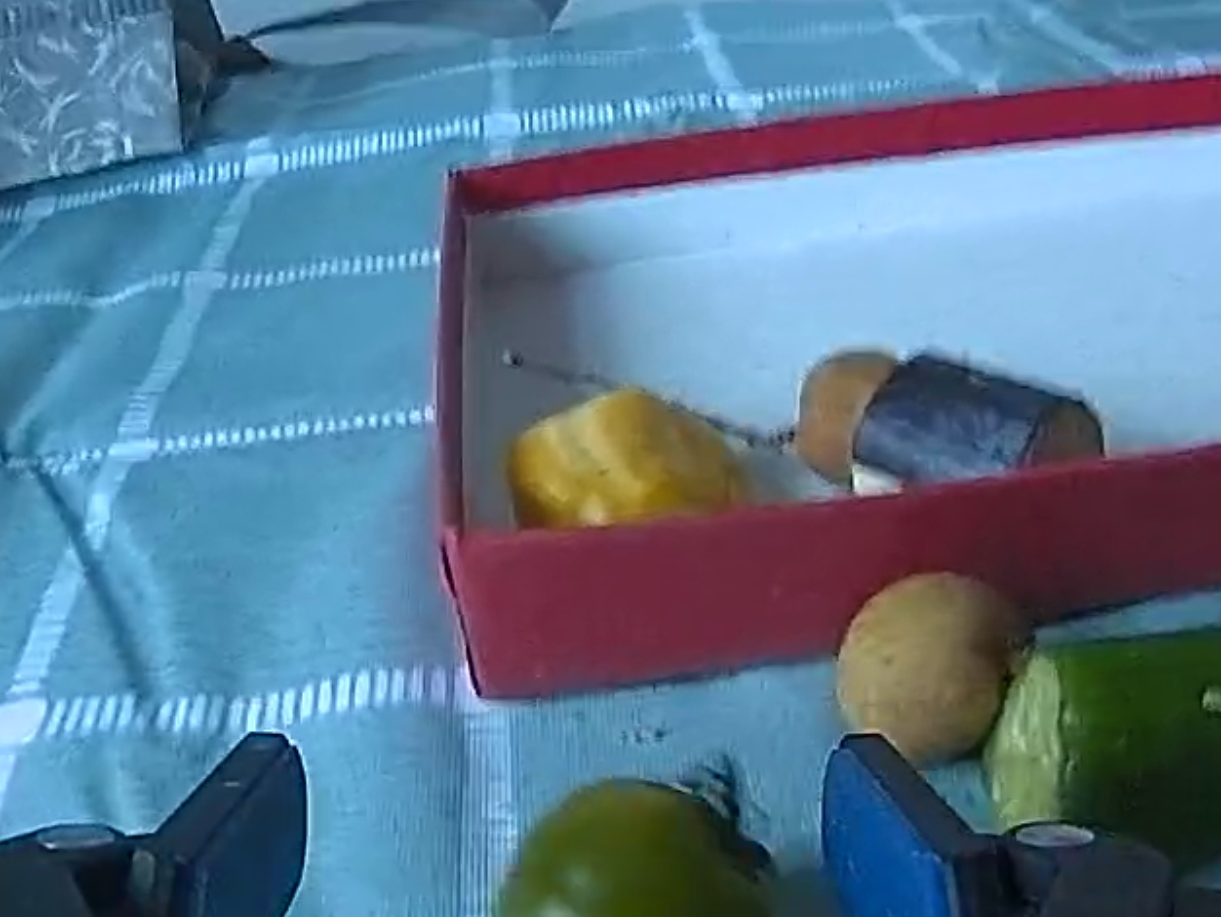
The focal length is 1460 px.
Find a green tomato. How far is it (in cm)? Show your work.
Location: (632, 908)
Edge pixels: (496, 913), (769, 913)
Size in the image = 769 - 496 = 273 px
Actual size ≈ 3.4 cm
Depth = focal length × actual size / size in the image = 1460 × 3.4 / 273 = 18.2 cm
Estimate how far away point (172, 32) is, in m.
0.552
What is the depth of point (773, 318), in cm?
35.7
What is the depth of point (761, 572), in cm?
23.2
